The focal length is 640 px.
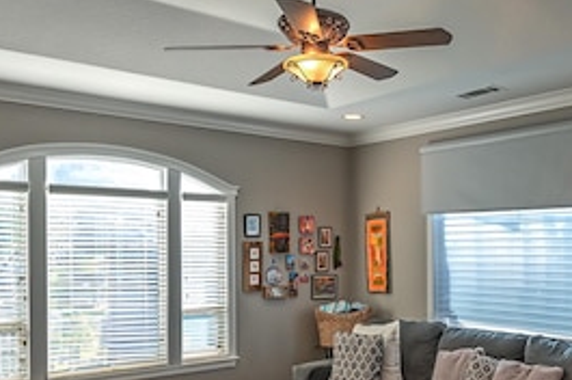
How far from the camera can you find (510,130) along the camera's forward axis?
472 cm

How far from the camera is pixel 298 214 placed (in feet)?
19.7

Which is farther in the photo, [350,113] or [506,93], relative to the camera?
[350,113]

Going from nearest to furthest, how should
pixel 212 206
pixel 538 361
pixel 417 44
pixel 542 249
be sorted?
pixel 417 44 → pixel 538 361 → pixel 542 249 → pixel 212 206

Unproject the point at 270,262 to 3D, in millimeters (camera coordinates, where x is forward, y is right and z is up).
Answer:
(5799, -98, -656)

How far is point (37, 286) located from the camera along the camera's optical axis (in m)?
4.85

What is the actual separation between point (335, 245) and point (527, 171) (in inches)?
88.0

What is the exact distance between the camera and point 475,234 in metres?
5.15

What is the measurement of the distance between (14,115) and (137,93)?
806 millimetres

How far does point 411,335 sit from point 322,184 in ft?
6.32

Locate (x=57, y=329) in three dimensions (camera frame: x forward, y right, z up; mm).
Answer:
(4921, -1569, -1015)

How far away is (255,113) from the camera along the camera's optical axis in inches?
214

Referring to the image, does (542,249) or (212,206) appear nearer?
(542,249)

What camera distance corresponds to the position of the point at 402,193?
18.9 ft

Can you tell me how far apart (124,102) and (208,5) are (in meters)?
1.97

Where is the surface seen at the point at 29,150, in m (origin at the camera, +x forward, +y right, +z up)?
(4.90, -1.68, 0.24)

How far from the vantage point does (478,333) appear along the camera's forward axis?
4343 mm

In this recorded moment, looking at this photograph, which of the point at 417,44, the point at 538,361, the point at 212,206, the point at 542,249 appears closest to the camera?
the point at 417,44

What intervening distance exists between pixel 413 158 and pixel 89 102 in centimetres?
260

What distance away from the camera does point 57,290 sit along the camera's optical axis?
4.94m

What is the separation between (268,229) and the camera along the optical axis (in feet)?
19.1

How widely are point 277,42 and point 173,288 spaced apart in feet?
7.72

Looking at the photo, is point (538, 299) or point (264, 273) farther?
point (264, 273)
